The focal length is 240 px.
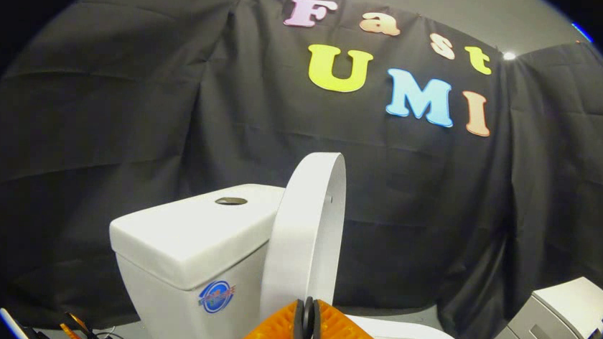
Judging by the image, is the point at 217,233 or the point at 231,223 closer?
the point at 217,233

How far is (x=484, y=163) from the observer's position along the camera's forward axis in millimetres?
1020

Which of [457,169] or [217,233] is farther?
[457,169]

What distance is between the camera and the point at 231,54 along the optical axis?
106.9 centimetres

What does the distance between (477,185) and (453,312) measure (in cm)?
79.8

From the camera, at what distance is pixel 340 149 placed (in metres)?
1.051

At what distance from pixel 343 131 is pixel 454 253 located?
92.7 cm

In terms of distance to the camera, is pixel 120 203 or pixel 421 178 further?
pixel 421 178

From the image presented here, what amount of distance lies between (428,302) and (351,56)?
1.596 meters

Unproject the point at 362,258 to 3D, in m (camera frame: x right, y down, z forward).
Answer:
(0.280, 0.465, 0.981)

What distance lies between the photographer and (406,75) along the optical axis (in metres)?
1.104

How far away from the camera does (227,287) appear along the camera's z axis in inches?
7.78

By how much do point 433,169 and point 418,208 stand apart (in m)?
0.238

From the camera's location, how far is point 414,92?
3.573 feet

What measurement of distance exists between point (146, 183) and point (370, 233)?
0.989 metres

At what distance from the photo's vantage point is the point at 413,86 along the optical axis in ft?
3.589

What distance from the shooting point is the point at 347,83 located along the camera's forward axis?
1.098m

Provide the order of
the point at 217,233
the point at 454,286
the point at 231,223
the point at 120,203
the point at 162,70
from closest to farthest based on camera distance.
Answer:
the point at 217,233 < the point at 231,223 < the point at 120,203 < the point at 162,70 < the point at 454,286

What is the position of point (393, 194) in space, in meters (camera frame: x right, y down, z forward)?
(0.422, 0.124, 1.014)

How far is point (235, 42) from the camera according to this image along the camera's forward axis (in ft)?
3.498

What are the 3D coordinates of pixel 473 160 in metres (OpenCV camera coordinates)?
(0.914, -0.099, 1.026)

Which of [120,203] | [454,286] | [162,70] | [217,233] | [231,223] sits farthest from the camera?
[454,286]

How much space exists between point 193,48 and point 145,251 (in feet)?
3.761
